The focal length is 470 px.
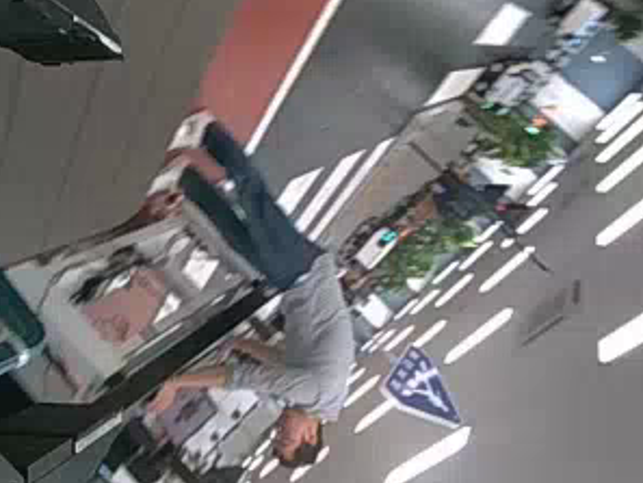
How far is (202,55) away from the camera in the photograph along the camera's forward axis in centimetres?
66.6

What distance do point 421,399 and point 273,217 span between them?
1.349 metres

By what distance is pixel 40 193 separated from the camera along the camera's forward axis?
63.2 cm

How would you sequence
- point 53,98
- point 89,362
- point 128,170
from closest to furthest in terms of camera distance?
point 53,98
point 128,170
point 89,362

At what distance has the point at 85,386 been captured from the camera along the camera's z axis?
6.229 feet

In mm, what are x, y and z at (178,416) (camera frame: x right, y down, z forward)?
(-624, 773, 2097)

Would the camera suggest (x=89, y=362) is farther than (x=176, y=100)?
Yes

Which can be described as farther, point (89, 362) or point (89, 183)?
point (89, 362)

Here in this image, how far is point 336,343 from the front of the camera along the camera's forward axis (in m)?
1.990

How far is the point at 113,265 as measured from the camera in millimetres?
2217

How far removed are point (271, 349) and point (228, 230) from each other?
24.69 inches

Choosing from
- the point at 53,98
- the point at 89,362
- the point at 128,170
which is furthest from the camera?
the point at 89,362

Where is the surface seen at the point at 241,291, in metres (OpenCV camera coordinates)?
(-0.423, 0.266, 2.538)

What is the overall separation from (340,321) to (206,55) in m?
1.525

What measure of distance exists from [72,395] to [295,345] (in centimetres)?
94.6

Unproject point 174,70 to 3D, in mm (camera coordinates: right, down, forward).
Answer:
(-199, -233, 650)

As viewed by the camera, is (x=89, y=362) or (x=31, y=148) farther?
(x=89, y=362)

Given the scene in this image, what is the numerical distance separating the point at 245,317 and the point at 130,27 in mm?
1848

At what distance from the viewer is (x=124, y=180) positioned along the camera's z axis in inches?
29.88

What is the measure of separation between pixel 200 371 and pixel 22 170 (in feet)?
4.756

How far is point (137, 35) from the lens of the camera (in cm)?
55.8

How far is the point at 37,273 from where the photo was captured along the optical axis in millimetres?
1859

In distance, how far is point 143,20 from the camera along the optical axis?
0.550 metres
